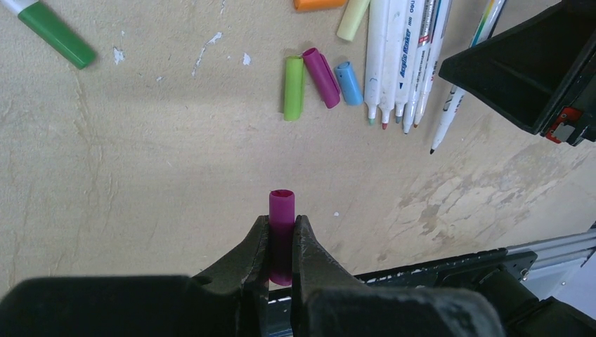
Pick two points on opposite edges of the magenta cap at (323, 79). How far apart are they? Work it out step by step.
Actual span: about 4.2 cm
Endpoints: (309, 49), (336, 104)
Span in pixels = sqrt((336 - 309)^2 + (104 - 49)^2) = 61 px
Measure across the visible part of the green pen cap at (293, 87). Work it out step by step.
Actual span: about 4.2 cm
Endpoints: (292, 120), (295, 56)
Span in pixels = sqrt((295 - 292)^2 + (120 - 56)^2) = 64 px
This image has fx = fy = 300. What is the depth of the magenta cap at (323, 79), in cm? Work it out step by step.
Distance from the camera = focal length * actual span / span in pixels = 300 * 4.2 / 61 = 20.7 cm
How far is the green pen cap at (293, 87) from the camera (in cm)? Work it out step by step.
Distance from the camera = focal length * actual span / span in pixels = 300 * 4.2 / 64 = 19.7 cm
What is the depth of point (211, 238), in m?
0.255
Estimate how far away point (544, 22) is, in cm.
15.9
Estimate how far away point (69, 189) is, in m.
0.194
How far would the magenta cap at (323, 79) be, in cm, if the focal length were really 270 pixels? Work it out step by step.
Distance from the camera = focal length * actual span / span in pixels = 270 * 4.2 / 61 = 18.6 cm
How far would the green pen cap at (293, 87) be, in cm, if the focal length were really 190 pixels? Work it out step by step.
Distance from the camera = focal length * actual span / span in pixels = 190 * 4.2 / 64 = 12.5 cm
